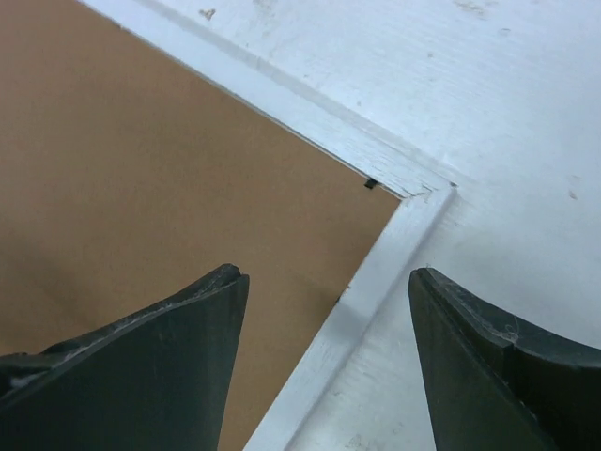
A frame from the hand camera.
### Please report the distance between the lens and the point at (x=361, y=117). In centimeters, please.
roughly 22.5 centimeters

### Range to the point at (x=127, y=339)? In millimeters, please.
roughly 81 millimeters

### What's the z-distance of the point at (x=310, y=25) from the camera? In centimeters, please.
roughly 23.6 centimeters

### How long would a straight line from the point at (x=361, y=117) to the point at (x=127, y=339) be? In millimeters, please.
roughly 178 millimeters

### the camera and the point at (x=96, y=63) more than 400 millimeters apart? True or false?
false

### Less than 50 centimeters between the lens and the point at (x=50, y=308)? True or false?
true

